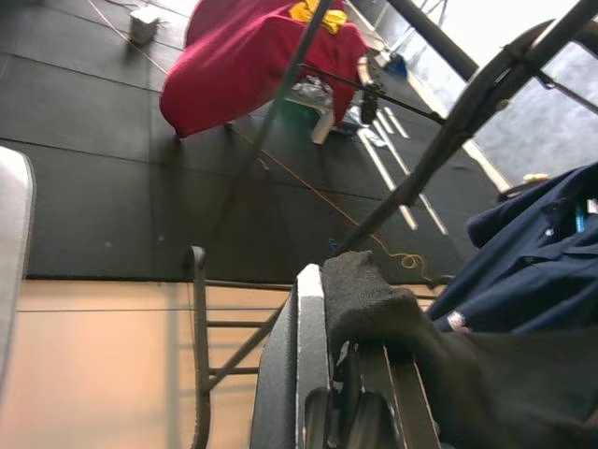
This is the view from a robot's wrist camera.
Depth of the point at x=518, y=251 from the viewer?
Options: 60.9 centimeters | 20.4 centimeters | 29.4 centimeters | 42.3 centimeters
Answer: 60.9 centimeters
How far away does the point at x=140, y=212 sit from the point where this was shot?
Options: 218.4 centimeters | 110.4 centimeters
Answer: 110.4 centimeters
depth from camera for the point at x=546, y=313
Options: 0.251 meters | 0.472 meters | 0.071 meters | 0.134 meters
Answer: 0.472 meters
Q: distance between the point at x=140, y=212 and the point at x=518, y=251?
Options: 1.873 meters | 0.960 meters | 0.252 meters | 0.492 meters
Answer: 0.960 meters
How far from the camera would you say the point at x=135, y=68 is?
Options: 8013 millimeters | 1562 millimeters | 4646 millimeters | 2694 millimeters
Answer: 1562 millimeters
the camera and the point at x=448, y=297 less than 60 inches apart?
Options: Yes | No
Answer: Yes
